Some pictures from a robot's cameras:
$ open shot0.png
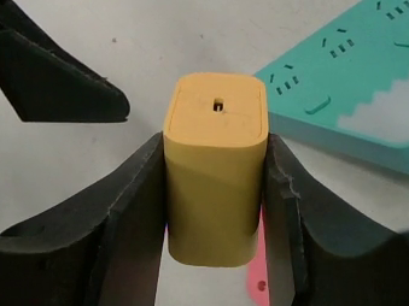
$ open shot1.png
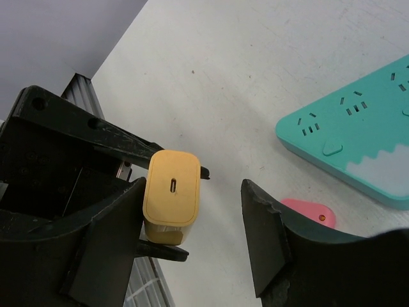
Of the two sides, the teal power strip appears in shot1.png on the right.
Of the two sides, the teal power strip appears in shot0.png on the right.
